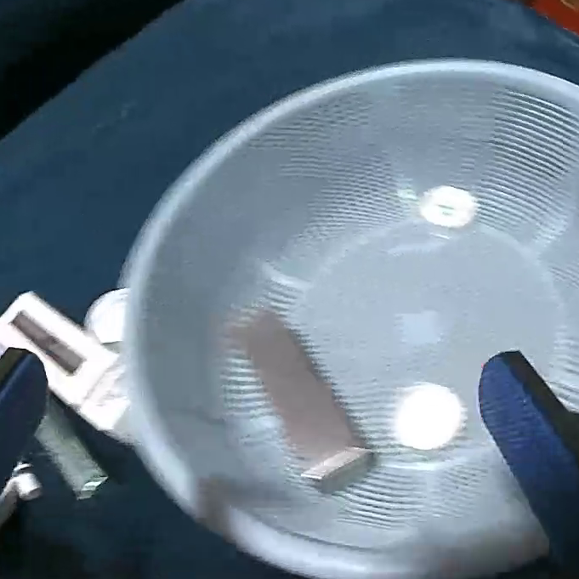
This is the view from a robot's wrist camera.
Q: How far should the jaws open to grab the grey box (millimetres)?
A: I'd estimate 29 mm.
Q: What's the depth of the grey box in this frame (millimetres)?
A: That's 238 mm.
